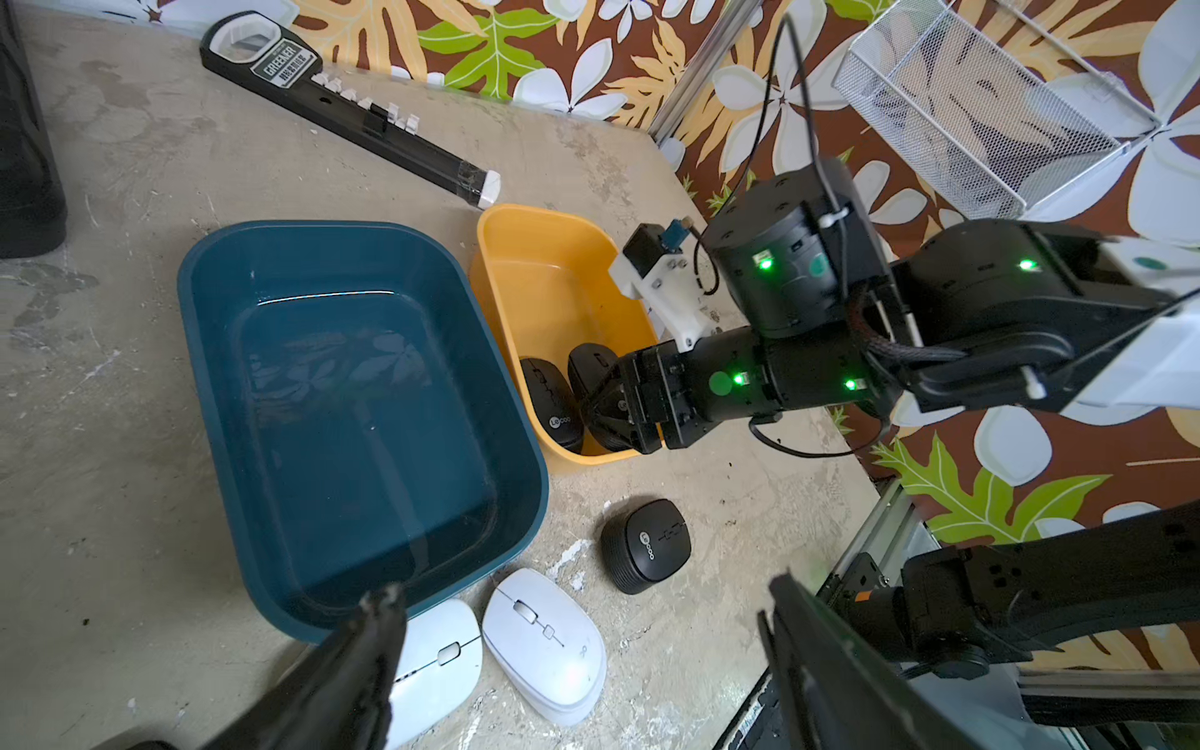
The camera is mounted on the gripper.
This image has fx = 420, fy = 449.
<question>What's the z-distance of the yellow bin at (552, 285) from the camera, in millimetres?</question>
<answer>That's 466 millimetres.</answer>
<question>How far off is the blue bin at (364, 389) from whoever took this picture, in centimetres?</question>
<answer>That's 31.2 centimetres.</answer>
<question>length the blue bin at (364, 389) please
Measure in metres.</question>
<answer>It measures roughly 0.246 metres.</answer>
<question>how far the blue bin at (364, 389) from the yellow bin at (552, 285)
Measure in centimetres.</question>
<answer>22.1 centimetres or so.</answer>
